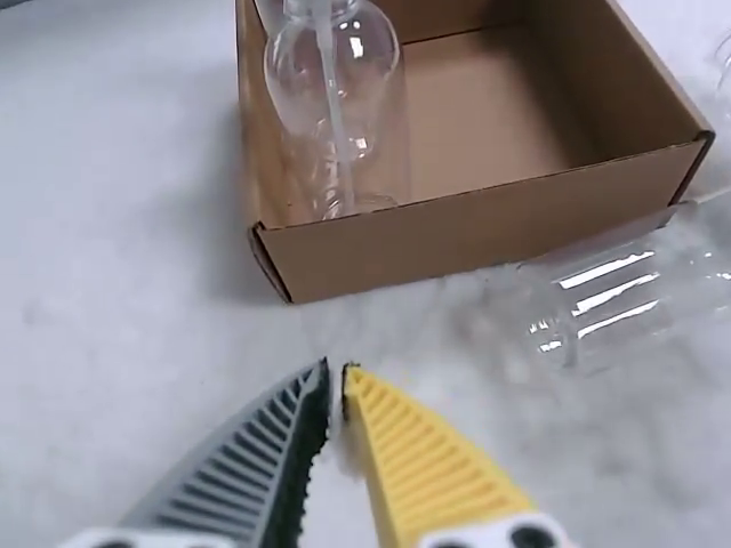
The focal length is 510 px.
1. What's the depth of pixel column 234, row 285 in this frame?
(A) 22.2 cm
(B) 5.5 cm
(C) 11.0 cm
A
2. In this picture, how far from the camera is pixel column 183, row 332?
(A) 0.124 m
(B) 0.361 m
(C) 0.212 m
C
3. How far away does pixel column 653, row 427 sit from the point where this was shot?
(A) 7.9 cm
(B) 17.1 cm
B
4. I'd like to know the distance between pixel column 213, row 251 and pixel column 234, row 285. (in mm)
23 mm
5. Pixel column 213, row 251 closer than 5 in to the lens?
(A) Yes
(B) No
B
